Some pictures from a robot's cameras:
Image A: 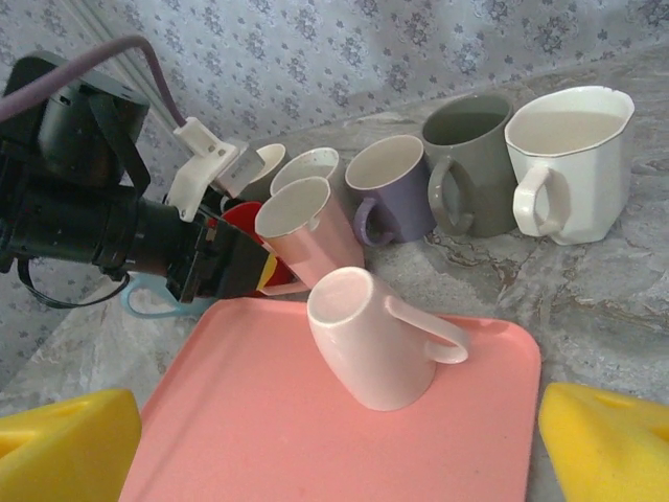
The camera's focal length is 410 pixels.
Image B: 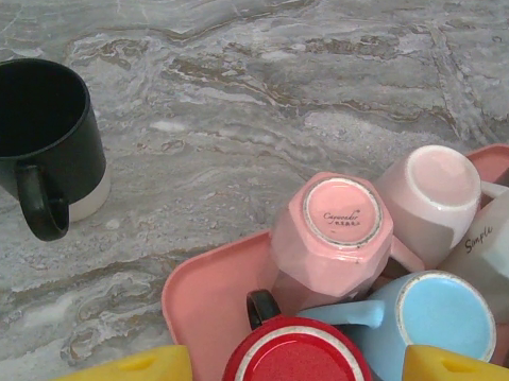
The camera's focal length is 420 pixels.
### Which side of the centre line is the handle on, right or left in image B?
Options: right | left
left

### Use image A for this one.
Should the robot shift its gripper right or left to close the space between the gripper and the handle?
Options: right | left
right

